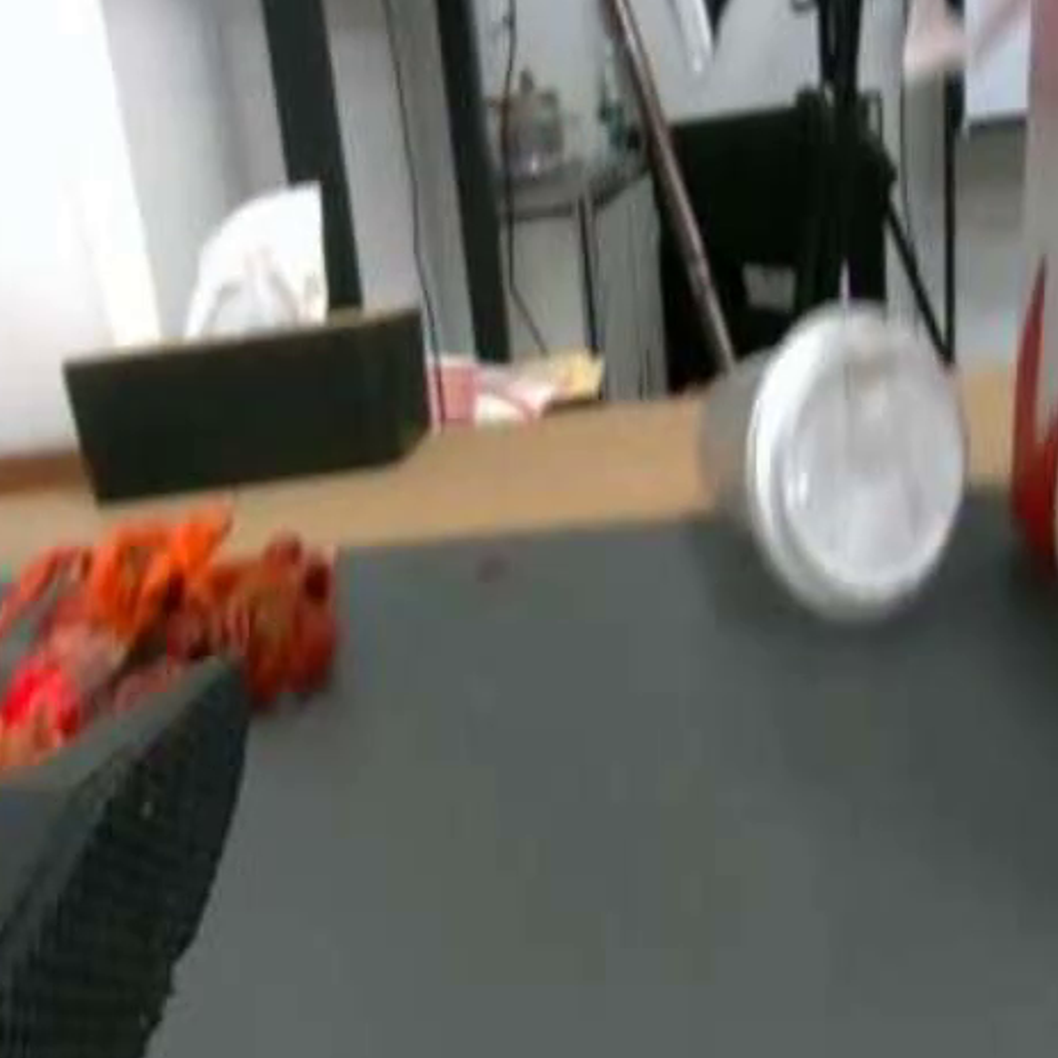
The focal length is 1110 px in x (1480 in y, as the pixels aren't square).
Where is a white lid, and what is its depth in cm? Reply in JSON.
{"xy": [860, 417], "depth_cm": 41.9}
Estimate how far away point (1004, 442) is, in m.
0.61
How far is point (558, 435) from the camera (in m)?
0.76
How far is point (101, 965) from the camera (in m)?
0.09
